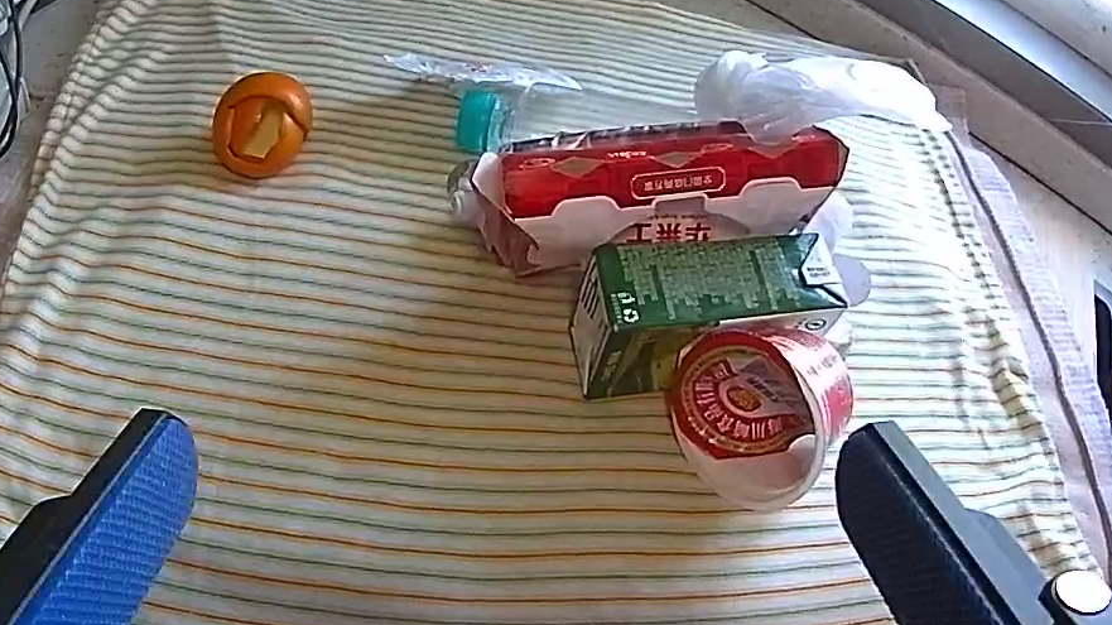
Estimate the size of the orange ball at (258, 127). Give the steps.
Actual span ≈ 5.7 cm
Edge pixels: (235, 176), (284, 73)
Span in the image = √((284 - 235)² + (176 - 73)²) = 114 px
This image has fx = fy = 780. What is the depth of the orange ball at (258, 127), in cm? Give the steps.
Depth = focal length × actual span / span in the image = 780 × 5.7 / 114 = 39.0 cm
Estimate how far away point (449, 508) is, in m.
0.291
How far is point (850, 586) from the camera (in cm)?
28.0
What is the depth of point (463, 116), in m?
0.410
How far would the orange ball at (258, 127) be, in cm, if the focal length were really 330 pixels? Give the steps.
Depth = focal length × actual span / span in the image = 330 × 5.7 / 114 = 16.5 cm
